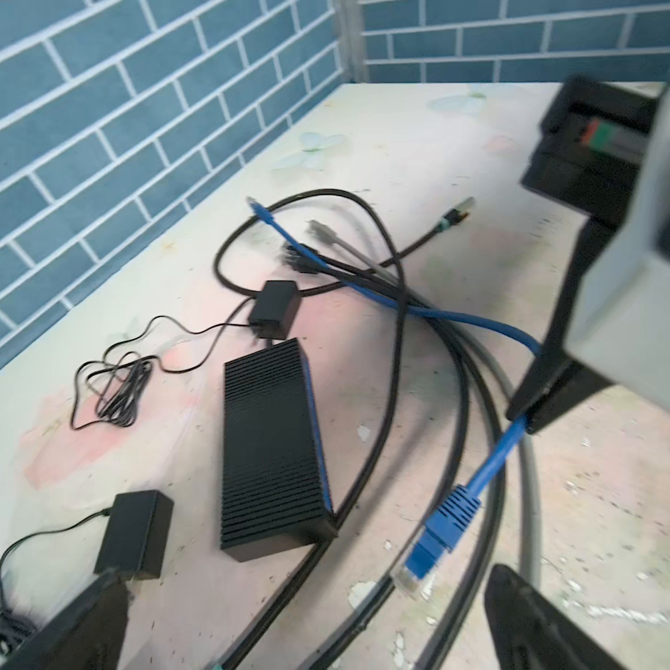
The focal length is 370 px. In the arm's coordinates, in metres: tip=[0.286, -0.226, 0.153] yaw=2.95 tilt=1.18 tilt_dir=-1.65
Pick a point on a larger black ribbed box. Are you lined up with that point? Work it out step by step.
Larger black ribbed box: at (274, 484)
Where the gripper would land if it went straight down: (365, 649)
Error right in the image ≈ -0.044 m
Error up in the image ≈ 0.077 m
Image right, in the arm's axes = (cos(yaw), sin(yaw)) = (cos(2.95), sin(2.95)) = (-0.982, 0.190)
Image up, in the arm's axes = (-sin(yaw), cos(yaw)) = (-0.190, -0.982)
Move = error right · image right + error up · image up = -0.044 · (-0.982, 0.190) + 0.077 · (-0.190, -0.982) = (0.029, -0.084) m
Target = tip + move = (0.286, -0.226) + (0.029, -0.084) = (0.315, -0.310) m
Distance to move = √(0.029² + (-0.084)²) = 0.089 m
Lined up (within 0.02 m)? 0.089 ≥ 0.02, so no
